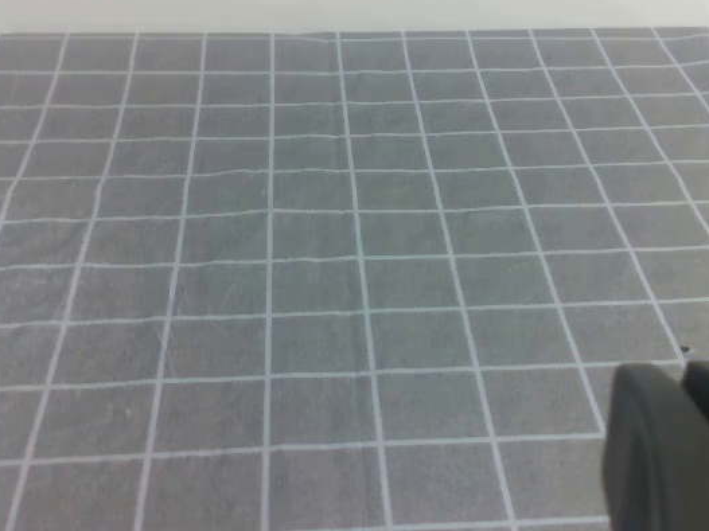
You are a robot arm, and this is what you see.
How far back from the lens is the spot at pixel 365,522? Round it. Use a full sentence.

Seen from the camera, the spot at pixel 365,522 lies at a depth of 31 centimetres.

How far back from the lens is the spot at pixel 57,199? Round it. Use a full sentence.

Seen from the camera, the spot at pixel 57,199 lies at a depth of 46 centimetres.

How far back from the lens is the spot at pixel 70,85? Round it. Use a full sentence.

Seen from the camera, the spot at pixel 70,85 lies at a depth of 55 centimetres.

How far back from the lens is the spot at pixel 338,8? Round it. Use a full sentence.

Seen from the camera, the spot at pixel 338,8 lies at a depth of 60 centimetres.

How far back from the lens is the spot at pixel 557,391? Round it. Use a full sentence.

Seen from the camera, the spot at pixel 557,391 lies at a depth of 36 centimetres.

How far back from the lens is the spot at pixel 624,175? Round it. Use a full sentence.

Seen from the camera, the spot at pixel 624,175 lies at a depth of 48 centimetres.

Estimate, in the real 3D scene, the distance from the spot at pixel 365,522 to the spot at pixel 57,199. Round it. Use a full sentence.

Taking depth into account, the spot at pixel 365,522 and the spot at pixel 57,199 are 26 centimetres apart.

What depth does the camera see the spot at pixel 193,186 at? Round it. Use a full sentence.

The range from the camera to the spot at pixel 193,186 is 47 centimetres.

